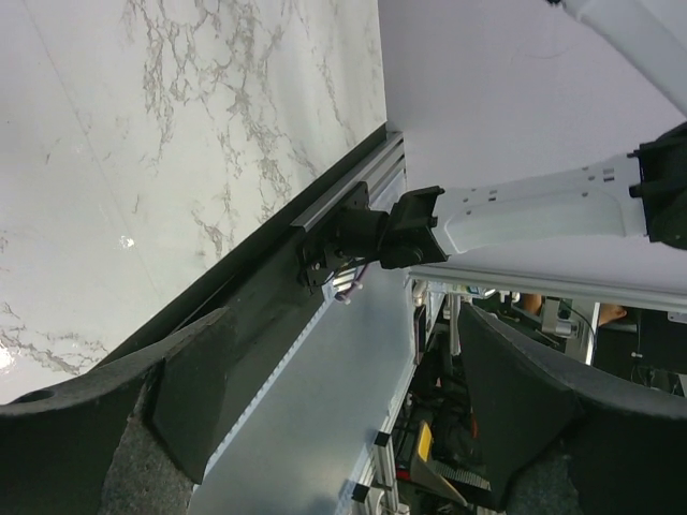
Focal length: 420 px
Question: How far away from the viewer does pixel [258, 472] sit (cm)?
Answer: Maybe 45 centimetres.

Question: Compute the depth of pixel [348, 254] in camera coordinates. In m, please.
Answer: Somewhere near 0.54 metres.

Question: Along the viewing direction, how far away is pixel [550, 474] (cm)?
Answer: It's 8 centimetres away.

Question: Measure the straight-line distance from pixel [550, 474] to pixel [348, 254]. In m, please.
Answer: approx 0.47 metres

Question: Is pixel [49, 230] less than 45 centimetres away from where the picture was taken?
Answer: yes

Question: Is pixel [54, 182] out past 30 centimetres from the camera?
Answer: no

